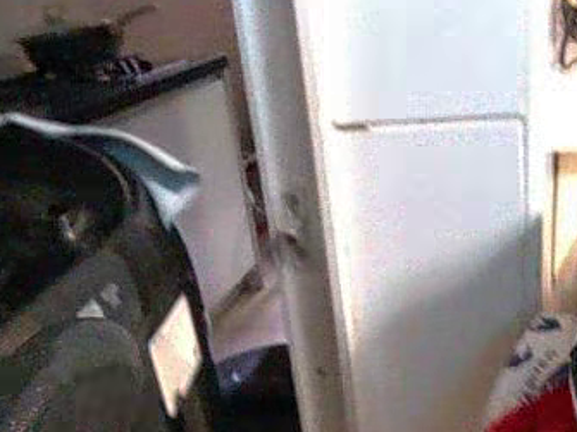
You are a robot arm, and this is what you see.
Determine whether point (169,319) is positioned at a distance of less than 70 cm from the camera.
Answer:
yes
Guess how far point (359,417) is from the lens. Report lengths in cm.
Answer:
It's about 53.5 cm away.
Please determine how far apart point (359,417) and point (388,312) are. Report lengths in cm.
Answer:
I get 10.1 cm.
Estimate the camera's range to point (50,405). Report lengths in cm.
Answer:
I'd estimate 7.2 cm.
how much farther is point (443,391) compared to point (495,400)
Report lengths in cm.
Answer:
Roughly 11.5 cm farther from the camera.
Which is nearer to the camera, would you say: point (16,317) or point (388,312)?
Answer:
The closer one is point (16,317).
